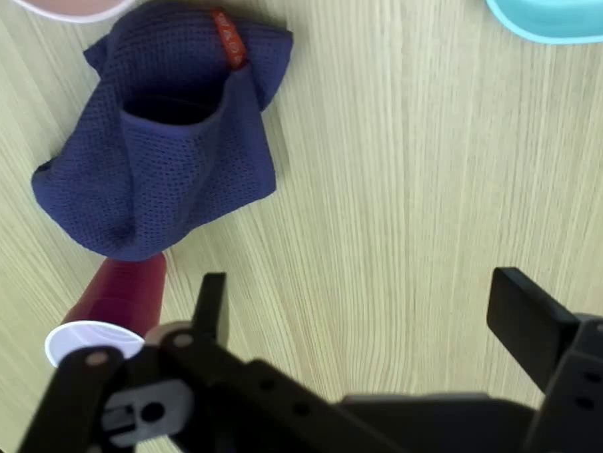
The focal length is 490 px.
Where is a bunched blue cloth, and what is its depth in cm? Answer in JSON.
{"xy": [163, 173], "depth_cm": 32.2}
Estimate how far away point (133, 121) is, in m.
0.30
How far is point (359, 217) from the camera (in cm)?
44.4
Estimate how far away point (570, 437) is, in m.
0.07
